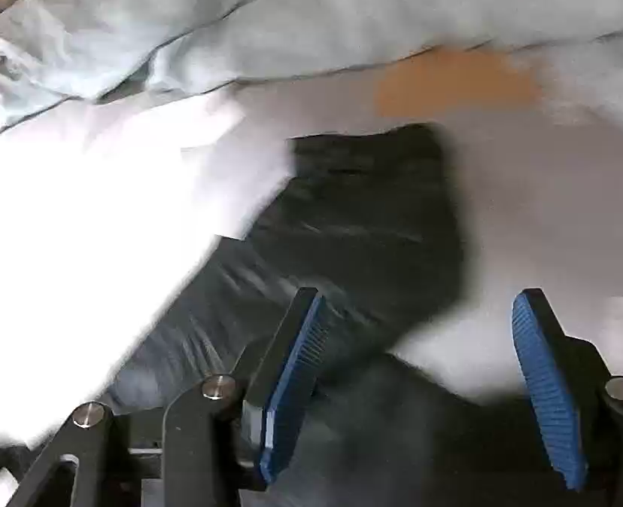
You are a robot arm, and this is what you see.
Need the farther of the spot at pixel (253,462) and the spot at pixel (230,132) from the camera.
the spot at pixel (230,132)
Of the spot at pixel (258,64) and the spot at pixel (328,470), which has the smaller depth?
the spot at pixel (328,470)
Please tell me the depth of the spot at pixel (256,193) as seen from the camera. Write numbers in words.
thirty-three centimetres
